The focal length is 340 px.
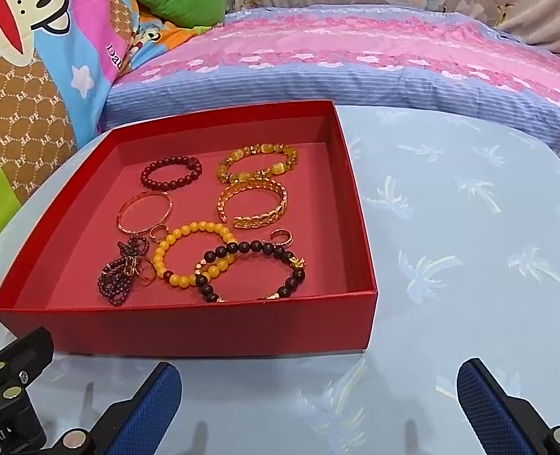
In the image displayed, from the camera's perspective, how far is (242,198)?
28.9 cm

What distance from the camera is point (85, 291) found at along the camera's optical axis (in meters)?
0.229

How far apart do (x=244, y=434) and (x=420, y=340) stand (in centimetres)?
10.9

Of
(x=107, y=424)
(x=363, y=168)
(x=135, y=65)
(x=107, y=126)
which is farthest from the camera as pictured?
(x=135, y=65)

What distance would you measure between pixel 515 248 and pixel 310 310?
17.8 centimetres

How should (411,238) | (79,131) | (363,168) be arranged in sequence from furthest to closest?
(79,131), (363,168), (411,238)

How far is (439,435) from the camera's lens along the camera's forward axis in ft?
0.429

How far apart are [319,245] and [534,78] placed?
2.063ft

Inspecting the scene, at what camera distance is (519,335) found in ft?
0.533

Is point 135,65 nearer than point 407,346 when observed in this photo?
No

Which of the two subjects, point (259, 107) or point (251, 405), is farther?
point (259, 107)

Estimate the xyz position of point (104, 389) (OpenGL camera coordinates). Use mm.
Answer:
(-109, -92, -171)

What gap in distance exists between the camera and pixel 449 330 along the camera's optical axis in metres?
0.175

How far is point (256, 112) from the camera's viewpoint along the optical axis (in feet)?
1.078

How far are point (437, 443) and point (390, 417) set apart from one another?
28 millimetres

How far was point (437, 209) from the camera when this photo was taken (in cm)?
25.5

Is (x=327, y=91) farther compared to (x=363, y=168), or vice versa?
(x=327, y=91)

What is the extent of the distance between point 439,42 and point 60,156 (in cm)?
79.5

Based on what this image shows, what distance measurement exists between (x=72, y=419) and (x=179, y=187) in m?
0.219

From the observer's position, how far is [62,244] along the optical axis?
0.825ft

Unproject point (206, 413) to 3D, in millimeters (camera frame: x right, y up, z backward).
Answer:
(-40, -94, -157)

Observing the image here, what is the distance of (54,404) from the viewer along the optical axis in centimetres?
16.2

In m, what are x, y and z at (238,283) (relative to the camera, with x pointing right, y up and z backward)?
(-0.027, -0.035, -0.217)
